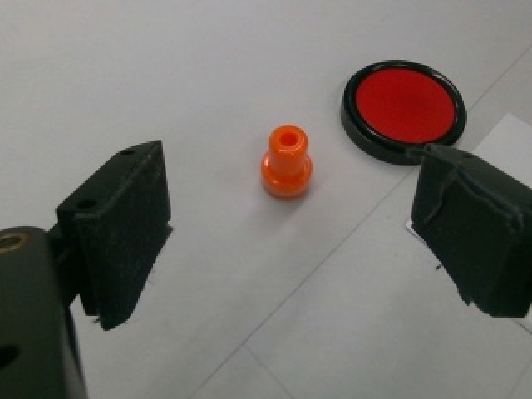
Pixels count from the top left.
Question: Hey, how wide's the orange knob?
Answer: 2 centimetres.

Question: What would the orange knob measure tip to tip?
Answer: 4 centimetres.

